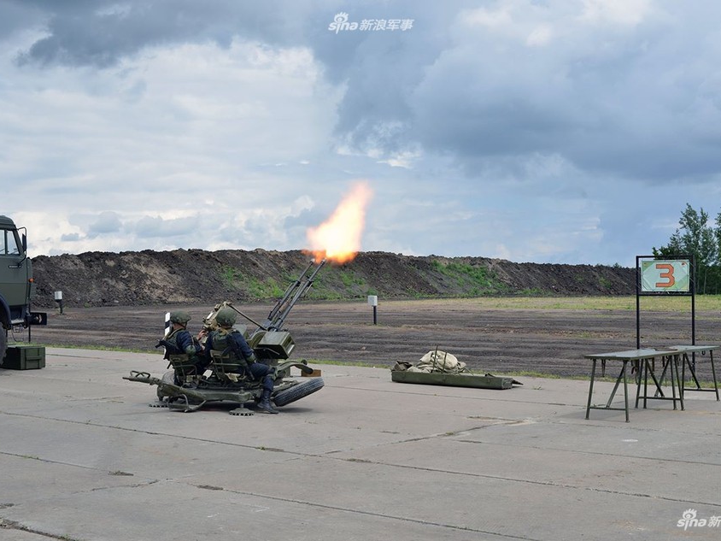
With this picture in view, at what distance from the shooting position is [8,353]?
2112 cm

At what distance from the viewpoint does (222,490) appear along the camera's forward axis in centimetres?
835

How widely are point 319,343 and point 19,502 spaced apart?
74.5 feet

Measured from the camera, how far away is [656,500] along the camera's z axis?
25.8ft

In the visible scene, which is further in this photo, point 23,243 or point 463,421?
point 23,243

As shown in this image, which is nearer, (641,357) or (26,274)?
(641,357)

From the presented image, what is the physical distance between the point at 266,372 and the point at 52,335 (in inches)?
967

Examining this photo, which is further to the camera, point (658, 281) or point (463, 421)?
point (658, 281)

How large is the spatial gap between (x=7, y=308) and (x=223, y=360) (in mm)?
8230

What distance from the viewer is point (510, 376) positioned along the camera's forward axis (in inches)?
743

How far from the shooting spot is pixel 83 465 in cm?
965

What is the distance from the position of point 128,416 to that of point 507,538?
26.0ft

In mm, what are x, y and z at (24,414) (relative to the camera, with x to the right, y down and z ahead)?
(-4857, 2087, 13518)

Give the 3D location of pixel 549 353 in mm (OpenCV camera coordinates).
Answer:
(5244, 2297, 25707)

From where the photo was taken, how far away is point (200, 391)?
13880 mm

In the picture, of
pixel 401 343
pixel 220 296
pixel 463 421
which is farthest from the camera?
pixel 220 296

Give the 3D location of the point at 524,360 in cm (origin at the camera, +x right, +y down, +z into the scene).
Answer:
(420, 230, 2382)

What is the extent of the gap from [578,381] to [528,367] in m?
3.85

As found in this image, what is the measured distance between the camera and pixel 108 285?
75.1 meters

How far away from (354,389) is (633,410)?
515 cm

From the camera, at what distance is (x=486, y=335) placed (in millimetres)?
33343

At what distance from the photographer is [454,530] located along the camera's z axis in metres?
6.93

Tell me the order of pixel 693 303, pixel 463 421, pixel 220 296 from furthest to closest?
1. pixel 220 296
2. pixel 693 303
3. pixel 463 421
